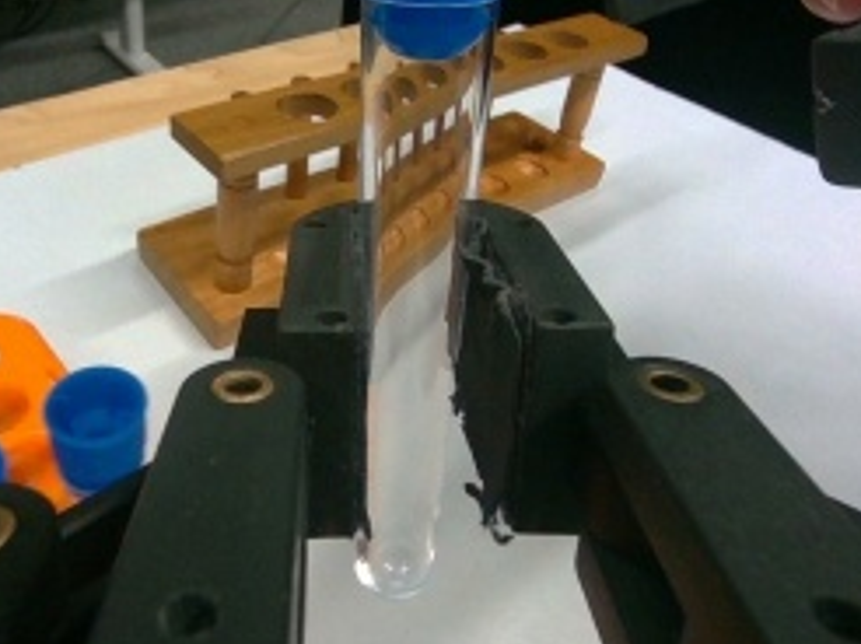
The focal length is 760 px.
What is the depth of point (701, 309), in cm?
34.0
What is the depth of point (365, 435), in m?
0.09
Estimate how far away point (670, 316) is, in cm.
33.5
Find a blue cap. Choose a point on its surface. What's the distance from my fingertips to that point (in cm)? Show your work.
Where the fingertips would meet: at (404, 293), depth ≈ 11.4 cm
Blue cap: at (99, 397), depth ≈ 12.4 cm
Ahead = object depth - fingertip depth = 12.4 - 11.4 = 1.0 cm
Right of the fingertips ≈ -4.9 cm
Down from the fingertips ≈ 1.8 cm
Distance = sqrt(ahead^2 + right^2 + down^2) = sqrt(1.0^2 + (-4.9)^2 + 1.8^2) = 5.3 cm
